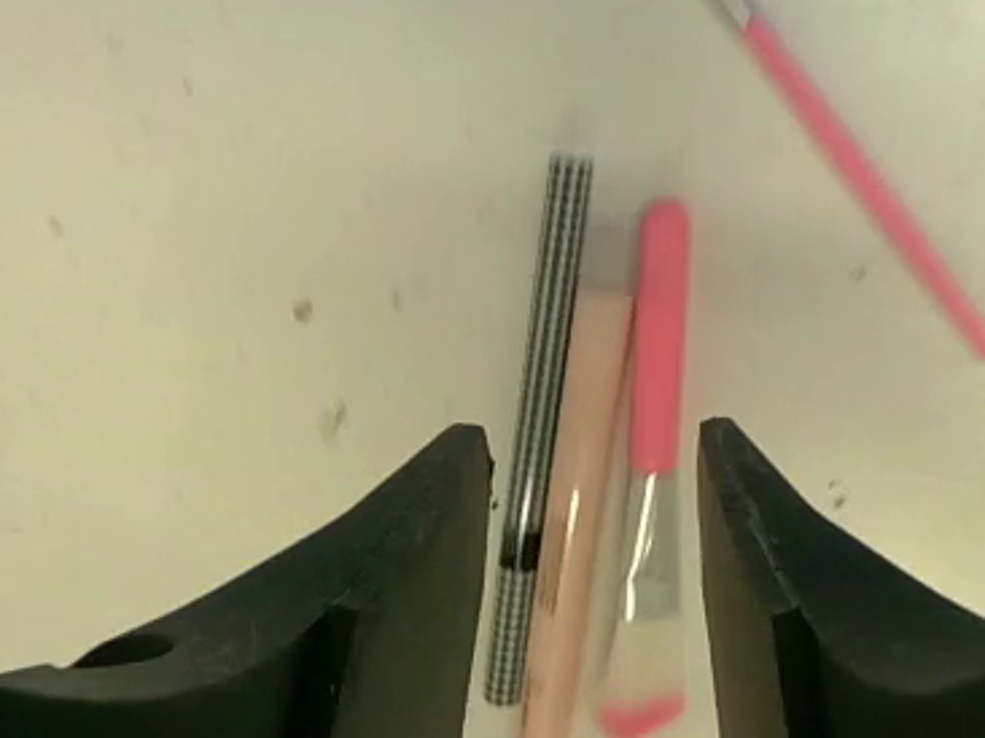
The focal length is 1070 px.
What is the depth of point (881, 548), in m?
0.23
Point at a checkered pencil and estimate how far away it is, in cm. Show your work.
Position in the image: (544, 351)
Edge pixels: (502, 707), (572, 157)
Size in the image = sqrt((572 - 502)^2 + (707 - 157)^2) = 554 px
Real size: about 13.0 cm
Distance = focal length * real size / size in the image = 1070 * 13.0 / 554 = 25.1 cm
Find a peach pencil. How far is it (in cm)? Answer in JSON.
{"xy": [550, 715], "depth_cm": 24.8}
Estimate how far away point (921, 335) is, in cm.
22.0
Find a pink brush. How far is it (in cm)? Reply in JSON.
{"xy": [660, 351], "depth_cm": 22.7}
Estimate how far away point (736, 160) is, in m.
0.22
